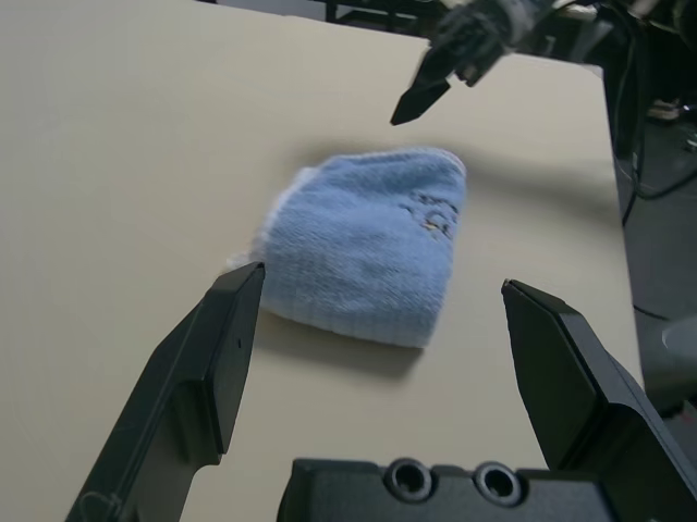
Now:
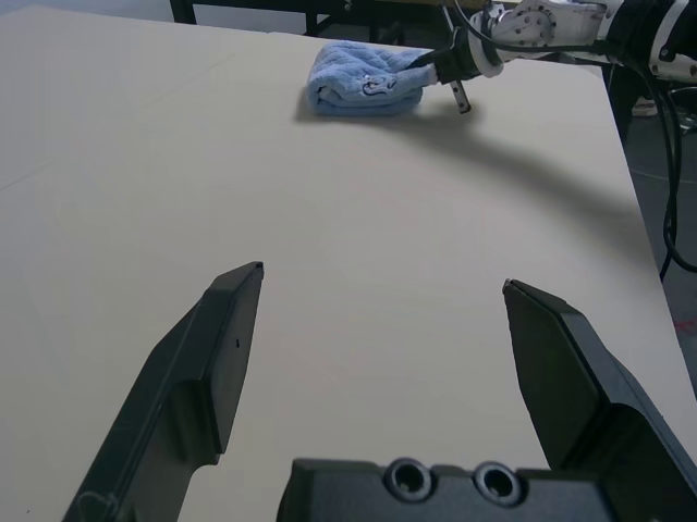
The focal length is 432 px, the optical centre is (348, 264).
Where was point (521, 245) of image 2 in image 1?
[503, 224]
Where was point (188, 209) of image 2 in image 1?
[194, 168]
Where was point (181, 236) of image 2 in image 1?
[185, 190]
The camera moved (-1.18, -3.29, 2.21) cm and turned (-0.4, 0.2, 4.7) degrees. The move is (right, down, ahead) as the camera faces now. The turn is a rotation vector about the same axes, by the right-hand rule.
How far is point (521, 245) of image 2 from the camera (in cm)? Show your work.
In image 1: (503, 224)
Lens distortion: small
With the camera's turn undone = (503, 224) rotated by (0.4, -0.2, -4.7) degrees = (498, 209)
Parallax in y = 209 - 245 = -36 px
Pixels from centre = 209 - 264 = -55 px
Depth = (focal length × move down - pixels from centre × move ahead) / parallax = (432 × (-3.29) - (-55) × 2.21) / (-36) = (-1421.28 - (-121.55)) / (-36) = -1299.73 / (-36) = 36.1 cm
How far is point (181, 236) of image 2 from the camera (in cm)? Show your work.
In image 1: (185, 190)
Lens distortion: small
With the camera's turn undone = (185, 190) rotated by (0.4, -0.2, -4.7) degrees = (177, 201)
Parallax in y = 201 - 236 = -35 px
Pixels from centre = 201 - 264 = -63 px
Depth = (focal length × move down - pixels from centre × move ahead) / parallax = (432 × (-3.29) - (-63) × 2.21) / (-35) = (-1421.28 - (-139.23)) / (-35) = -1282.05 / (-35) = 36.6 cm
